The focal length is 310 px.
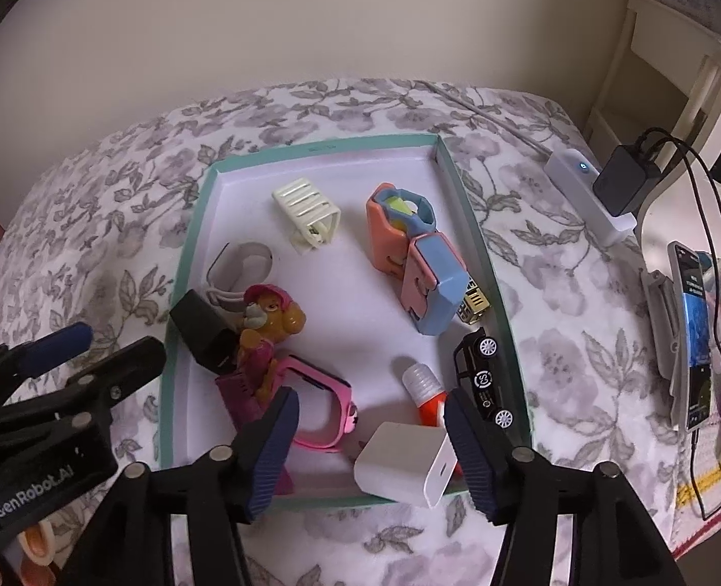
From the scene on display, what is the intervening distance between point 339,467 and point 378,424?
37 mm

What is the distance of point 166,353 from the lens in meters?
0.186

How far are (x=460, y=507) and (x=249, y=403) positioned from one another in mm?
144

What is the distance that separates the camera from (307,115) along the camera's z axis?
35.3 centimetres

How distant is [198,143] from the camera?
0.353 m

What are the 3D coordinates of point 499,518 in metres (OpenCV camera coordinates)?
(0.034, 0.055, 0.056)

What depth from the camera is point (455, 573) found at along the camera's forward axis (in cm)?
13.1

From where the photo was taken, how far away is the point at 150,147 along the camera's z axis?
0.377 m

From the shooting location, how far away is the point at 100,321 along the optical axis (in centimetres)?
23.5

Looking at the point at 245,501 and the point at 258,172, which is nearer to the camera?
the point at 245,501

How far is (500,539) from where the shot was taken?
0.139m

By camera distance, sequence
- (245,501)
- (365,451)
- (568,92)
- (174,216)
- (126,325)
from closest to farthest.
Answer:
1. (245,501)
2. (365,451)
3. (126,325)
4. (174,216)
5. (568,92)

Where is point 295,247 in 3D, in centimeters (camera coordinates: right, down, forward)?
(-5.3, -3.7, 24.9)

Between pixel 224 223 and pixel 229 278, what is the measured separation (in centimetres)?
7.7

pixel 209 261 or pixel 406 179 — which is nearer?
pixel 209 261

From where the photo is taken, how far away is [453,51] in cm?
35.5

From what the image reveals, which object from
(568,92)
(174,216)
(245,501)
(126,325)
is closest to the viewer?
(245,501)

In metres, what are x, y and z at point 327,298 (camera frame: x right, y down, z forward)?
(-0.024, 0.004, 0.225)

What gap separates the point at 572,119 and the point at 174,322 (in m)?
0.655

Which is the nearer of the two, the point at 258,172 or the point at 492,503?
the point at 492,503

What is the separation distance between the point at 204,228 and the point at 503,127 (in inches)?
14.19

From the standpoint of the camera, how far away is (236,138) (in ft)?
1.123

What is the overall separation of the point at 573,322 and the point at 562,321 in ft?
0.036
